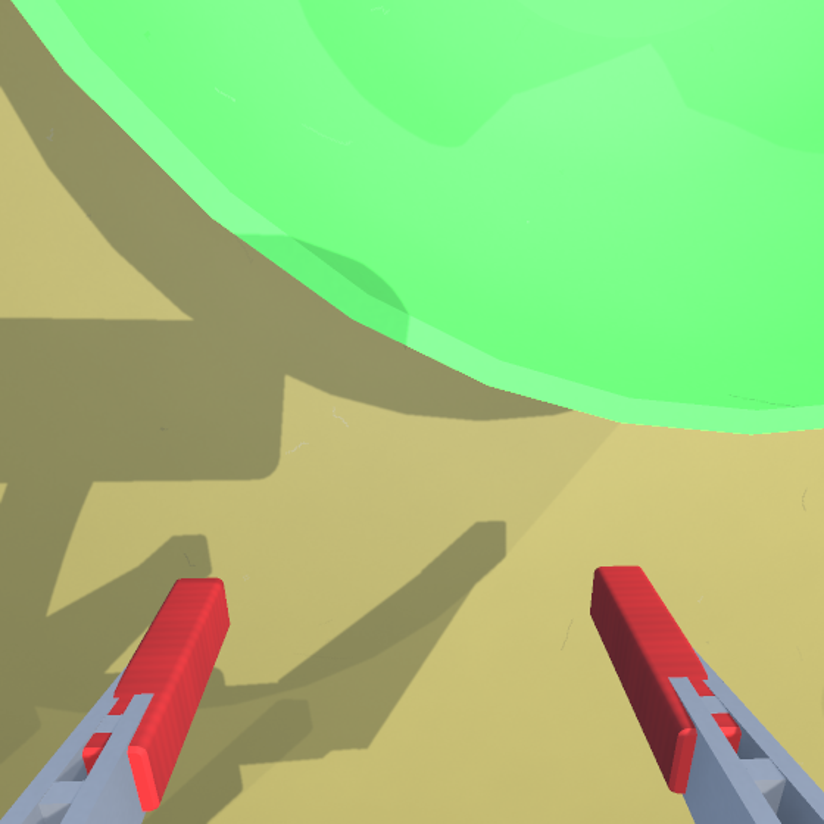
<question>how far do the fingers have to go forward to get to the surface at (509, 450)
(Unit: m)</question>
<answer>0.040 m from the fingertips.</answer>
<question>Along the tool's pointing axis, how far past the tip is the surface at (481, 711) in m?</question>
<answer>Roughly 0.036 m.</answer>
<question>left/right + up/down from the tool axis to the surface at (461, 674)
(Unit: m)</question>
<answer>You'd go 0.014 m to the right and 0.053 m down.</answer>
